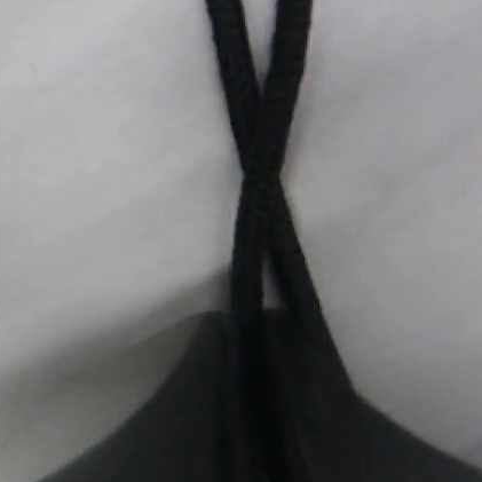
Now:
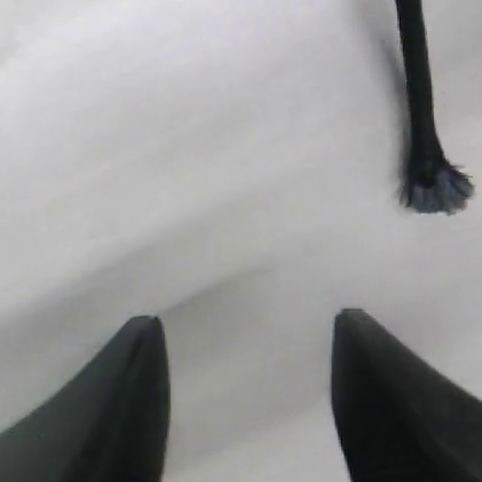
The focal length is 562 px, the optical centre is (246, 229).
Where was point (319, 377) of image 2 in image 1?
out of view
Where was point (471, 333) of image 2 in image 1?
out of view
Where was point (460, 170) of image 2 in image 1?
out of view
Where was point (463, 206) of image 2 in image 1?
out of view
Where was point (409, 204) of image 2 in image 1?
out of view
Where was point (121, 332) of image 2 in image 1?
on the gripper
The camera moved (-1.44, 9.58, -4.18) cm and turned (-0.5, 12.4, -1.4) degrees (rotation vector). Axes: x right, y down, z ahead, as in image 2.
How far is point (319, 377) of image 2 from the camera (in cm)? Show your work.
In image 1: out of view, so can't triangulate
Depth ≈ 19.7 cm
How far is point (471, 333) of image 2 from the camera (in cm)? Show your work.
In image 1: out of view, so can't triangulate
Depth ≈ 20.0 cm
